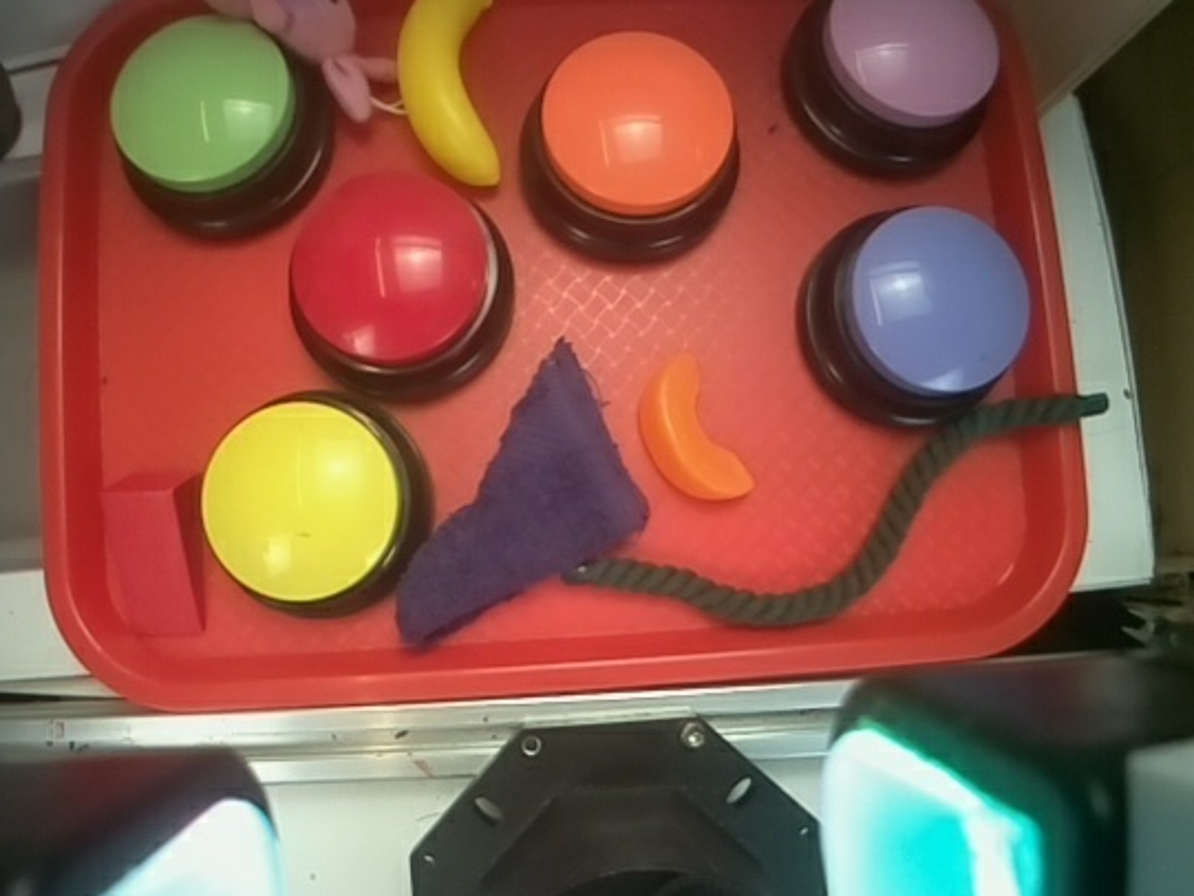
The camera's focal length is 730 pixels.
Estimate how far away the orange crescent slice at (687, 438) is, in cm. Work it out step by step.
Physical size ≈ 5.6 cm
Edge pixels: (655, 373), (718, 502)
Apparent size = √((718 - 655)² + (502 - 373)²) = 144 px
Distance = focal length · physical size / apparent size = 730 · 5.6 / 144 = 28.4 cm
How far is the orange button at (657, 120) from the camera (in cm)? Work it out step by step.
Physical size ≈ 7.2 cm
Edge pixels: (544, 139), (734, 108)
Apparent size = √((734 - 544)² + (139 - 108)²) = 193 px
Distance = focal length · physical size / apparent size = 730 · 7.2 / 193 = 27.2 cm
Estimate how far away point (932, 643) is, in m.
0.286
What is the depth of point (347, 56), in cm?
28.0
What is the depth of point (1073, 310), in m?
0.306
